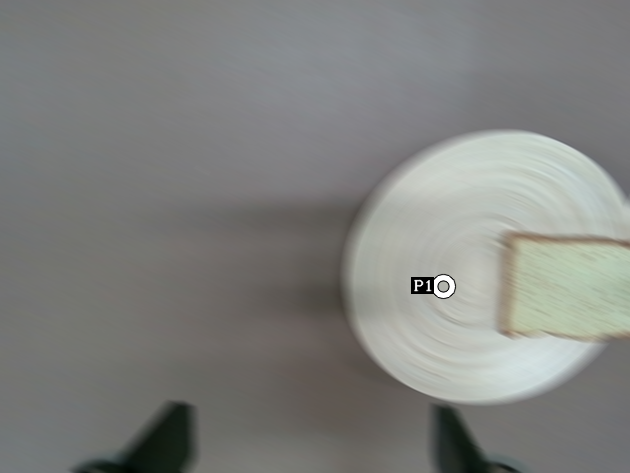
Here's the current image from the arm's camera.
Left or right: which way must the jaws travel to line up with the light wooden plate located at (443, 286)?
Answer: right
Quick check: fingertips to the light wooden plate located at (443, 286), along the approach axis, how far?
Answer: 11.6 in
